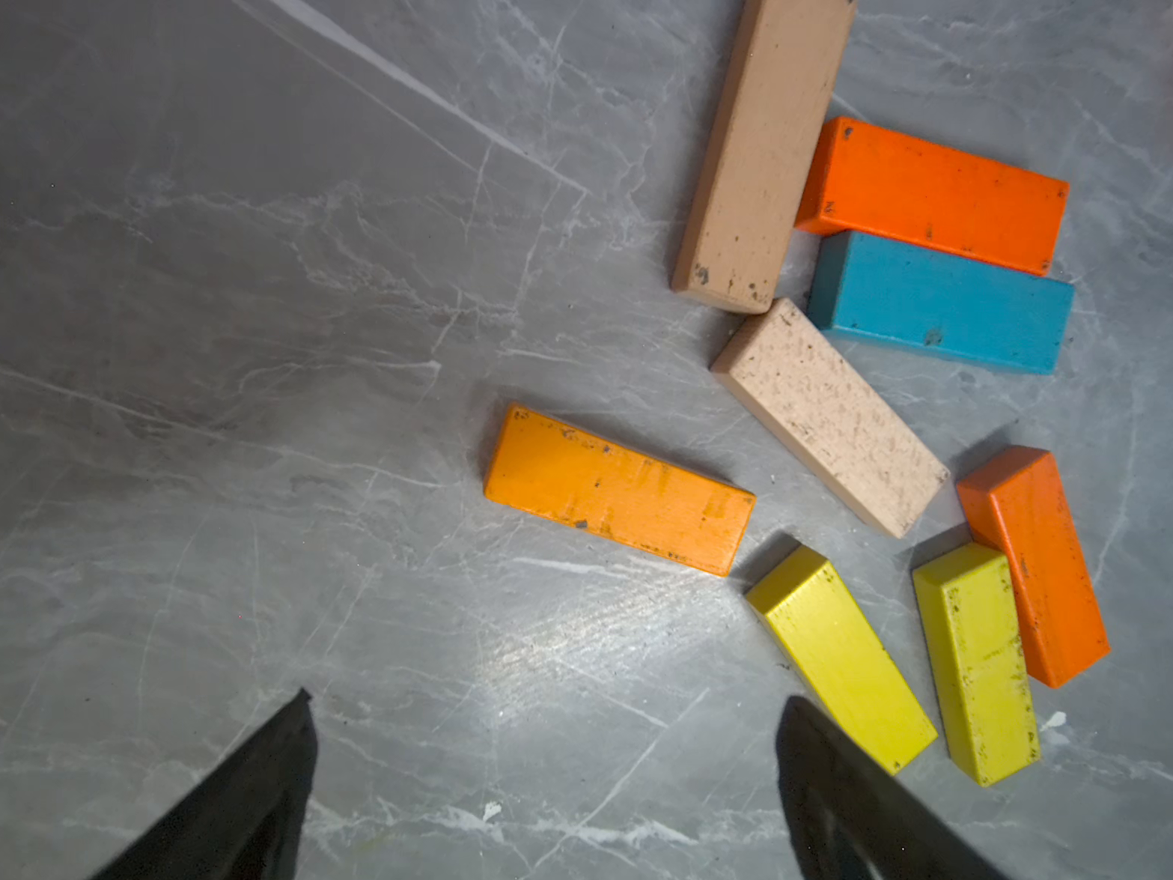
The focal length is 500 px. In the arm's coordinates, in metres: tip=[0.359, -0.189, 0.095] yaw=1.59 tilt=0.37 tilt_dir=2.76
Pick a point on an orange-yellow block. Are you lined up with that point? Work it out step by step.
Orange-yellow block: at (617, 490)
Where the gripper would land: (516, 570)
Offset right in the image ≈ 0.031 m
Offset up in the image ≈ 0.028 m
Image right, in the arm's axes = (cos(yaw), sin(yaw)) = (cos(1.59), sin(1.59)) = (-0.019, 1.000)
Image up, in the arm's axes = (-sin(yaw), cos(yaw)) = (-1.000, -0.019)
Move = offset right * image right + offset up * image up = 0.031 * (-0.019, 1.000) + 0.028 * (-1.000, -0.019) = (-0.029, 0.030) m
Goal = tip + move = (0.359, -0.189) + (-0.029, 0.030) = (0.330, -0.159) m
Distance to move = sqrt((-0.029)^2 + 0.030^2) = 0.042 m
Lined up (within 0.02 m)? 0.042 >= 0.02, so no
